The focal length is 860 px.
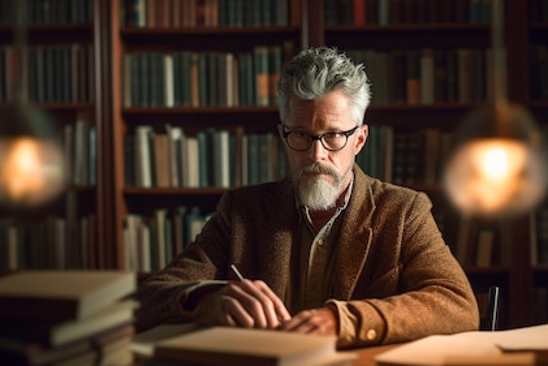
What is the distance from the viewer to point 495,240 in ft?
11.8

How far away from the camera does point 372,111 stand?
3.73 metres

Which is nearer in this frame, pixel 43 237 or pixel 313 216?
pixel 313 216

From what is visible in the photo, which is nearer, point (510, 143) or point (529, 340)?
point (510, 143)

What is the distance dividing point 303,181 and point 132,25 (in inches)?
72.0

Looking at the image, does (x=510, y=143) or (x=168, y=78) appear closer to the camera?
(x=510, y=143)

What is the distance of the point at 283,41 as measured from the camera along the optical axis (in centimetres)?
382

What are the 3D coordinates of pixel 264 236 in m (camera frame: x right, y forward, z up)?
(-0.02, 2.20, -0.14)

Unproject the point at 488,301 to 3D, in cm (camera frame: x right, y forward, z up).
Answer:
(53, 211, -29)

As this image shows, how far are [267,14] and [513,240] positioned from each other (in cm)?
140

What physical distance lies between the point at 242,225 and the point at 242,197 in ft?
0.33

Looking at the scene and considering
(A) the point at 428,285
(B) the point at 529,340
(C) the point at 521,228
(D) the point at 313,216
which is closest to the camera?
(B) the point at 529,340

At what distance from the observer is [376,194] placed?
2.21 meters

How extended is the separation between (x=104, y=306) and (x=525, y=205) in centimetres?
64

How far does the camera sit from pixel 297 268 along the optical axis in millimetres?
2221

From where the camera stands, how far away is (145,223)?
380cm

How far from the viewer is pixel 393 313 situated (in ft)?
5.46

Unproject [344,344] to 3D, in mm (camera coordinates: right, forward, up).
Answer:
(131, 1600, -300)

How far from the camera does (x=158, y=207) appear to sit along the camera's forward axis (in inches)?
157

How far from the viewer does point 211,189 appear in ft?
12.0

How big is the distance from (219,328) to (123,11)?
257cm

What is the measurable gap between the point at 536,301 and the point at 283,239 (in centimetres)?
185

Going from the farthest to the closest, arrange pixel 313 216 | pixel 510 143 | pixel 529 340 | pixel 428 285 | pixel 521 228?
pixel 521 228, pixel 313 216, pixel 428 285, pixel 529 340, pixel 510 143
